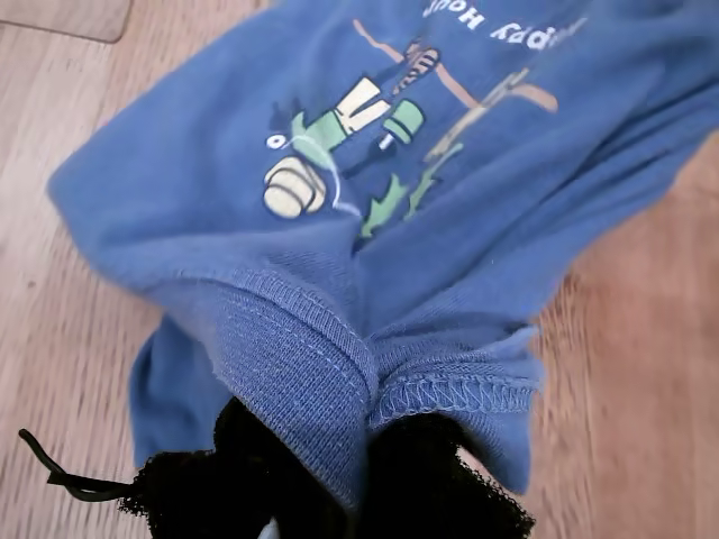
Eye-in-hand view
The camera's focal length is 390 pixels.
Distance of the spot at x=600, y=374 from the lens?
Somewhere near 21.1 centimeters.
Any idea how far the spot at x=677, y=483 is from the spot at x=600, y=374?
Estimated: 7.3 centimeters.
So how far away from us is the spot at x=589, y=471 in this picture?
Roughly 20.0 centimeters from the viewpoint.
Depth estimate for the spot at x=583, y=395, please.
The depth is 20.6 centimeters.
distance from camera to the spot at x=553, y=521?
Approximately 19.3 centimeters.
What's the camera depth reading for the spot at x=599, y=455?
The depth is 20.2 centimeters.
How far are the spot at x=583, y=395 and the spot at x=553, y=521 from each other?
Just about 6.4 centimeters.
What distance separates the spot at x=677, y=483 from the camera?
Around 20.8 centimeters.
